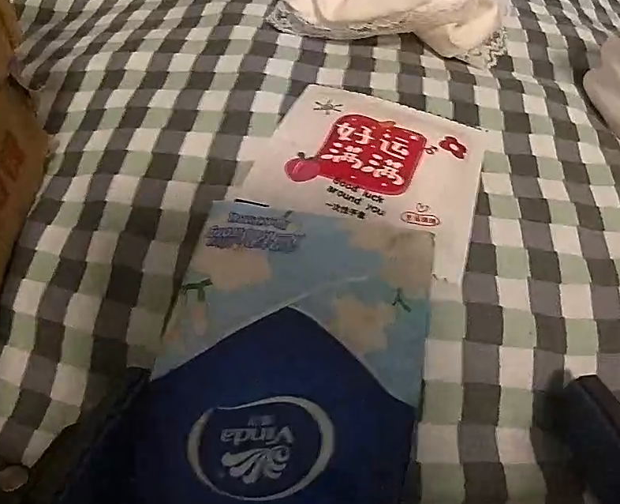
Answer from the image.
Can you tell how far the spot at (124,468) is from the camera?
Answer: 8.3 cm
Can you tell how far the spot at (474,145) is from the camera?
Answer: 14.6 cm
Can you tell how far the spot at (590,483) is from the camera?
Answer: 8.1 cm
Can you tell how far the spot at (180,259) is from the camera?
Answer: 12.5 cm
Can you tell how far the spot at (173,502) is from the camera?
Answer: 7.1 cm
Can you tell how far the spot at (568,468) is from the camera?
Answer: 8.9 cm
